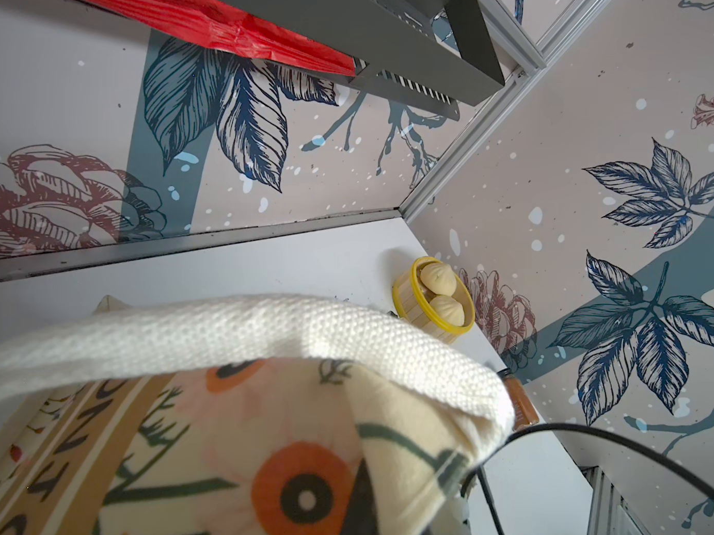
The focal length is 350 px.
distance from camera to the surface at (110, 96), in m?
It's roughly 0.337 m from the lens.
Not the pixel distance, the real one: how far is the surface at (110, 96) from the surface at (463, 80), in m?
They're about 0.322 m apart.
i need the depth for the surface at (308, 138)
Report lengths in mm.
Roughly 536 mm from the viewpoint.
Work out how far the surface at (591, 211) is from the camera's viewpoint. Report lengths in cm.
About 67.5 cm from the camera.
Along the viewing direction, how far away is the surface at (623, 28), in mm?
Its depth is about 597 mm.
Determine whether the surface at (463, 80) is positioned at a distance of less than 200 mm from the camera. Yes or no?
No
